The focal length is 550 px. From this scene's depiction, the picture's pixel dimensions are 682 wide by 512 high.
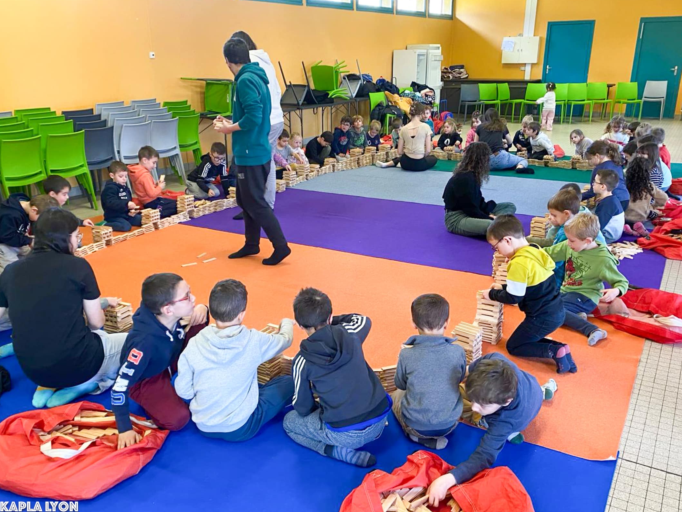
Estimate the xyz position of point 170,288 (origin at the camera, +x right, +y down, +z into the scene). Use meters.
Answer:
(-0.81, 0.16, 2.58)

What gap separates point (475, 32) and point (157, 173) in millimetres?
12957

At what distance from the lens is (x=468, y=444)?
2680mm

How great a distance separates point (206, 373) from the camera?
8.34 feet

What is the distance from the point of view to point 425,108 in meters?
8.87

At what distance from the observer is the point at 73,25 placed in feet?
26.4

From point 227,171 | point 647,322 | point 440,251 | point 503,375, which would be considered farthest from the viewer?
point 227,171

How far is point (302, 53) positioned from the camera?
39.8 feet

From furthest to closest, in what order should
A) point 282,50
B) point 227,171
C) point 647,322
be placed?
point 282,50, point 227,171, point 647,322

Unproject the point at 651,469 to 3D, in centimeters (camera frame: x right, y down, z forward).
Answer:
(138, 95, 248)

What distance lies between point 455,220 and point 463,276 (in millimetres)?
1150

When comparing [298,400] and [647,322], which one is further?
[647,322]

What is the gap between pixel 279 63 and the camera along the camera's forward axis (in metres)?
11.5

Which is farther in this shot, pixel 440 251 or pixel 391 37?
pixel 391 37

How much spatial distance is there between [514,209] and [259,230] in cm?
283

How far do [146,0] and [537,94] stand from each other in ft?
34.9

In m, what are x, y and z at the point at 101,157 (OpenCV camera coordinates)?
(-3.09, -1.27, 7.01)

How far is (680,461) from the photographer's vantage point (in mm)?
2524

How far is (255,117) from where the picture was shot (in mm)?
4409

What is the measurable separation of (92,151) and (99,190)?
2.85 feet

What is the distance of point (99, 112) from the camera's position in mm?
8345

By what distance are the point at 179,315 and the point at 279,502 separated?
99cm

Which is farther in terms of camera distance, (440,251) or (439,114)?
(439,114)
